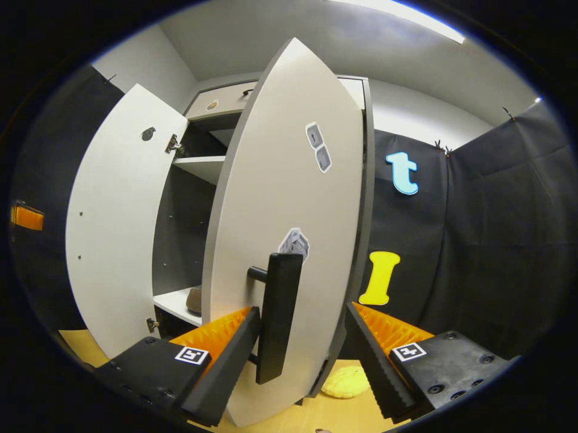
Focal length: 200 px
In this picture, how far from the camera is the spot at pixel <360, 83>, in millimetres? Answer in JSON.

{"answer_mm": 367}

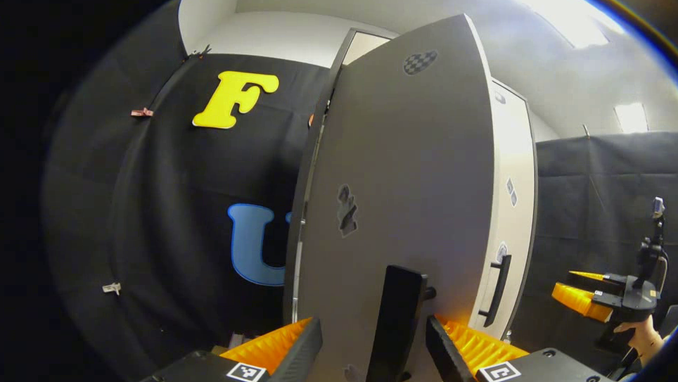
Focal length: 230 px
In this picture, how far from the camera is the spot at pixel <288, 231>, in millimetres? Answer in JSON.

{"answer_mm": 783}

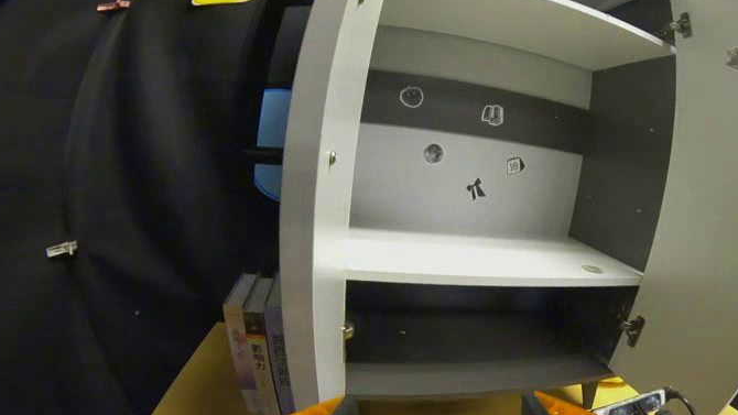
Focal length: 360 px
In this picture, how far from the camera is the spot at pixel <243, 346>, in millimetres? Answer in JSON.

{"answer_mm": 458}

